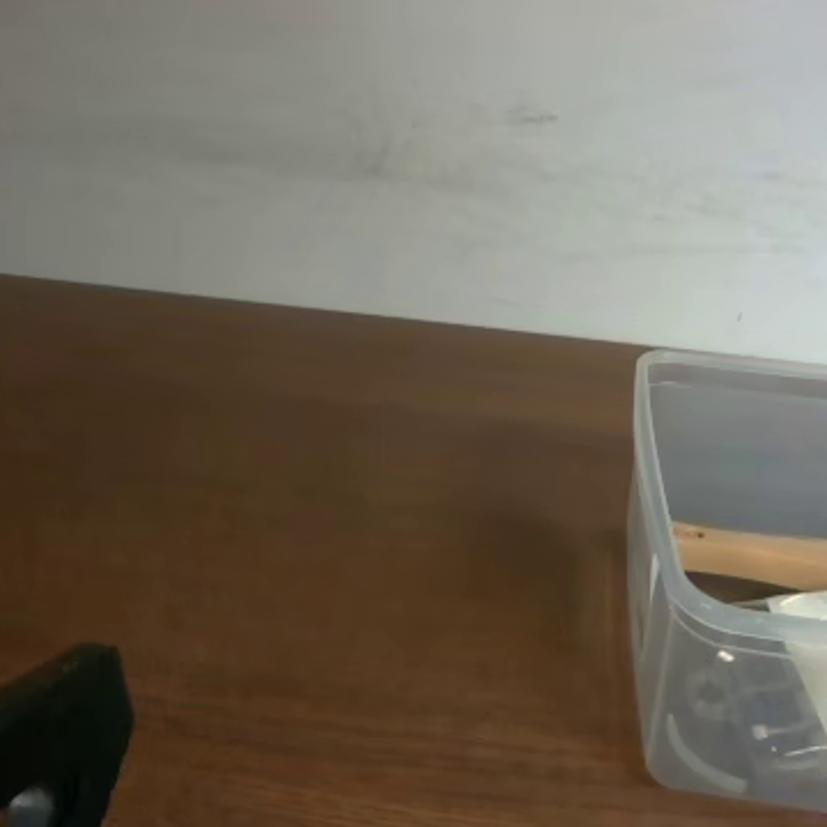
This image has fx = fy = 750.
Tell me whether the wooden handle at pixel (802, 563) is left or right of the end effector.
Right.
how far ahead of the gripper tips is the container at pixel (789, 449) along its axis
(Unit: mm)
261 millimeters.
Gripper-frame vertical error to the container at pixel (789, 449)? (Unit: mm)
109 millimeters down.
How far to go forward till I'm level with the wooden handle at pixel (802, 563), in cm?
21.1 centimeters.
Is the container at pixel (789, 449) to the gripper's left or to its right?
Right.
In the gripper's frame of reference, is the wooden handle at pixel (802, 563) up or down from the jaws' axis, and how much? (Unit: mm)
143 millimeters down.
